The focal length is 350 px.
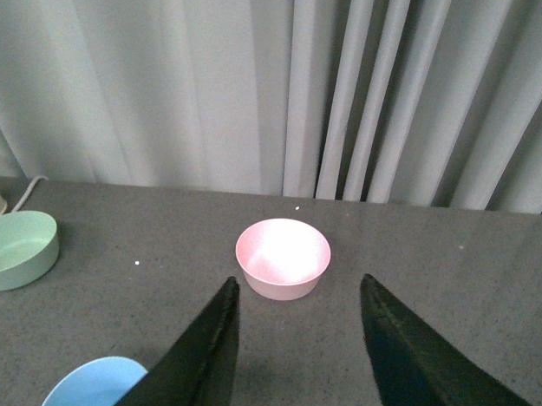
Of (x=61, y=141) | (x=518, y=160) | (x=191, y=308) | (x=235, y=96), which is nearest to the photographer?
(x=191, y=308)

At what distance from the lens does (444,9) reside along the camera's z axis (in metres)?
0.409

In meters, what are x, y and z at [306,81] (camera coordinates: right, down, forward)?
(0.049, -0.167, 0.477)

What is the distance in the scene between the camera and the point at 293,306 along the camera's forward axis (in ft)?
1.379

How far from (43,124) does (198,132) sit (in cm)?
27.5

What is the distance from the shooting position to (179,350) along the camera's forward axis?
2.72 inches

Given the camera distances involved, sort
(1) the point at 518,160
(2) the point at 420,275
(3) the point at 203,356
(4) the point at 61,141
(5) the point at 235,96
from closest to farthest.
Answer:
(3) the point at 203,356
(2) the point at 420,275
(5) the point at 235,96
(1) the point at 518,160
(4) the point at 61,141

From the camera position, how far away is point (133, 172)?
0.620 m

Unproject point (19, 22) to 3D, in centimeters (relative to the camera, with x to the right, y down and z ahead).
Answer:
(-36.0, -25.8, 49.3)

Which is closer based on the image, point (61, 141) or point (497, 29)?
point (497, 29)

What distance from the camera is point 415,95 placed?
0.472 metres

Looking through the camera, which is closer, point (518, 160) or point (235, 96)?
point (235, 96)

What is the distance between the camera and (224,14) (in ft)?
1.490

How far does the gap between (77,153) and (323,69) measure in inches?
18.07

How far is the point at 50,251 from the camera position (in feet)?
1.482

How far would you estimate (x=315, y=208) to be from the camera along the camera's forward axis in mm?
595

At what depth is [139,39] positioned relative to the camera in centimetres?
49.2

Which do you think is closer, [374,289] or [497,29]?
[374,289]

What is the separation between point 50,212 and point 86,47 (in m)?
0.269

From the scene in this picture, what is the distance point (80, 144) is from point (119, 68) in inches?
7.19

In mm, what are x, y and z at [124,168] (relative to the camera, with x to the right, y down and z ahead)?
(-266, -62, 626)

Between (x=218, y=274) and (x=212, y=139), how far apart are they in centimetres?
23.1

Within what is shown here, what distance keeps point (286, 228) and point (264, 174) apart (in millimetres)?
150
